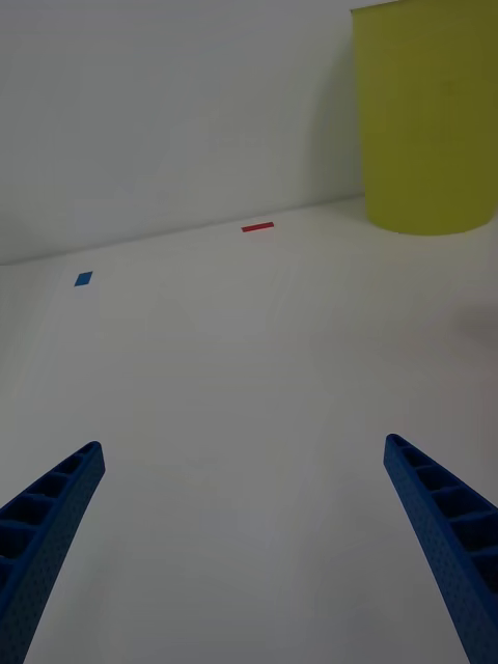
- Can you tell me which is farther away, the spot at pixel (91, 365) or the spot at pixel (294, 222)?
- The spot at pixel (294, 222).
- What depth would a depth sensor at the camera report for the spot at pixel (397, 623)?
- 0.173 m.
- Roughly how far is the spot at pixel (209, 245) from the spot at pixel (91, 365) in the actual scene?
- 0.254 m.
